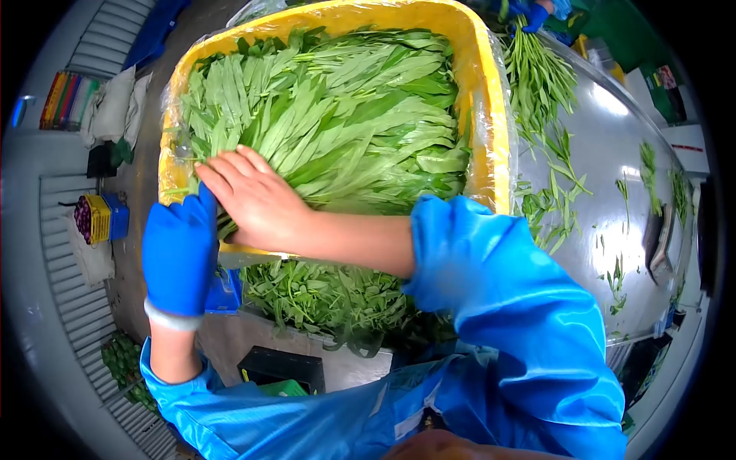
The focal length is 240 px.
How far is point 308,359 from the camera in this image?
5.206 ft

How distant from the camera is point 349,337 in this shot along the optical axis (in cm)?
58.8

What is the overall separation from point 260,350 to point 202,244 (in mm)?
1822

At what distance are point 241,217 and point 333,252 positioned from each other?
10.9 cm

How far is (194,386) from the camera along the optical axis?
211 millimetres

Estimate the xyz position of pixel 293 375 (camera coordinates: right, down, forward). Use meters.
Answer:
(-0.493, 1.117, 1.621)

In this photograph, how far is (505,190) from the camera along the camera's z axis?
0.845 ft

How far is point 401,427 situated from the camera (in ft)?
0.547

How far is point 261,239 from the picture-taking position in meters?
0.250

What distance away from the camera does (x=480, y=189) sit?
0.886 ft

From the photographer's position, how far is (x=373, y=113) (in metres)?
0.338

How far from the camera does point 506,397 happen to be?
0.503 feet

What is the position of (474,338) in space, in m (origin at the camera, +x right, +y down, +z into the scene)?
(0.123, 0.104, 0.202)

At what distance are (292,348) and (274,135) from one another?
1.777 m

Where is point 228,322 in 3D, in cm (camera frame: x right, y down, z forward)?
(-105.3, 71.6, 167.2)

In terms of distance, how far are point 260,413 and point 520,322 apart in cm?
32.3

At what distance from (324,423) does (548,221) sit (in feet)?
2.317
